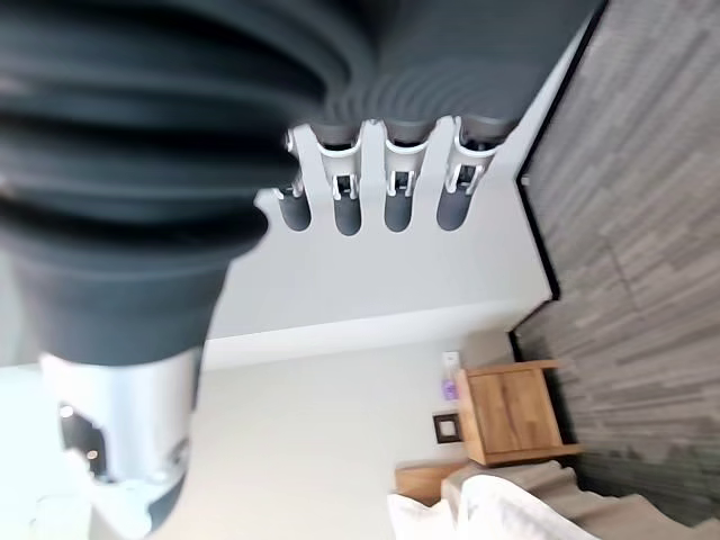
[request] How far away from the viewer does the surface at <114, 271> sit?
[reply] That's 0.072 meters.
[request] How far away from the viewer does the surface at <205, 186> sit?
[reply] That's 0.069 meters.
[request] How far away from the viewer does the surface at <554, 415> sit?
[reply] That's 1.506 meters.
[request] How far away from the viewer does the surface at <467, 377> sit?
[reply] That's 1.596 meters.
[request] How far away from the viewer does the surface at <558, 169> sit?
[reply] That's 1.421 meters.
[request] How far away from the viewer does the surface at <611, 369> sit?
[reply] That's 1.219 meters.
